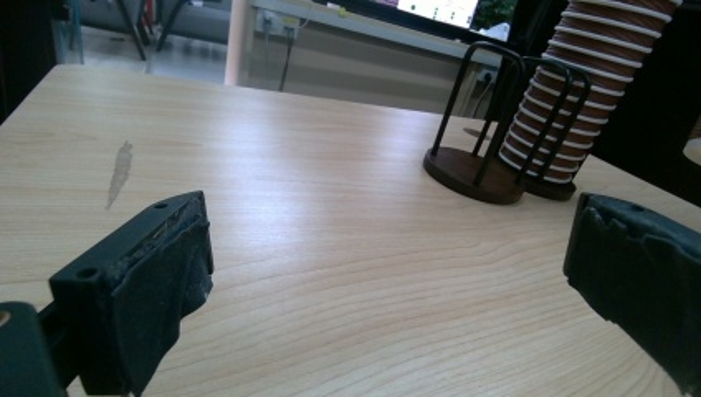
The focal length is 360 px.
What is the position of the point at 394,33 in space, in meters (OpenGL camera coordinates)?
(0.199, 0.749, -1.625)

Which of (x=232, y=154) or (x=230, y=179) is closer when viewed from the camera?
(x=230, y=179)

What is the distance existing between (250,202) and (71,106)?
194 mm

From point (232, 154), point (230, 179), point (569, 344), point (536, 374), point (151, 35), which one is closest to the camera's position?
point (536, 374)

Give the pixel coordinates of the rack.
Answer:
(486, 133)

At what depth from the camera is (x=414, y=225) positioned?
0.889 ft

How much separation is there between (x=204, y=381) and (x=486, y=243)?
0.711 ft

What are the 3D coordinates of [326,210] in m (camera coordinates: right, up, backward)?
(-0.017, -0.009, -0.258)

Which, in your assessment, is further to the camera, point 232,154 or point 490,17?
point 490,17

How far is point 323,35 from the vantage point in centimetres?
153.3

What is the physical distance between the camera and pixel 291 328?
0.535 ft

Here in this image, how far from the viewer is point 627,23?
31.7cm

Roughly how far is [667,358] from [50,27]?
4.761 ft

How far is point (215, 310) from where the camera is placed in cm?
16.1

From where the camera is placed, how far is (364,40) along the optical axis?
162.1 centimetres

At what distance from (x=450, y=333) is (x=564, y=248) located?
0.17 metres

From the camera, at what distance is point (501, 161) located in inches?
16.71

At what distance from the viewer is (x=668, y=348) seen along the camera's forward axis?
68mm
